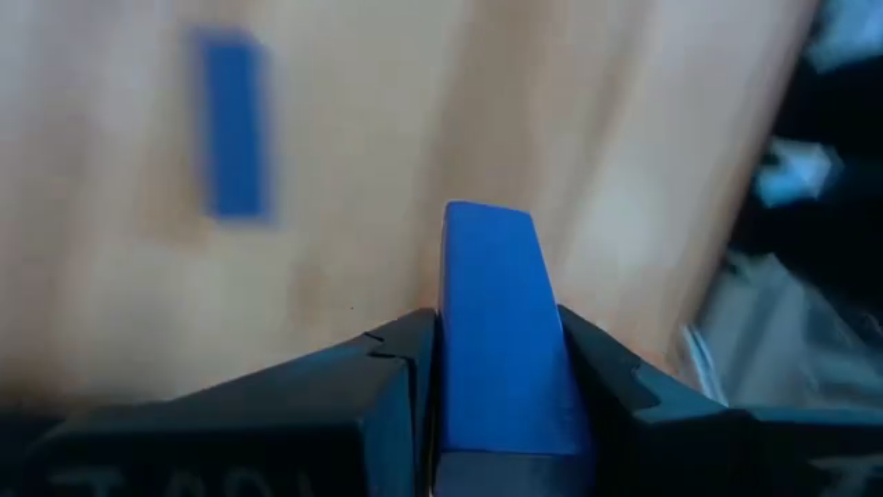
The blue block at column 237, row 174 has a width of 2.5 cm.
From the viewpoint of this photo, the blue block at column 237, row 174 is 19.8 cm away.
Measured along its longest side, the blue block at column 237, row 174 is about 7.9 cm.
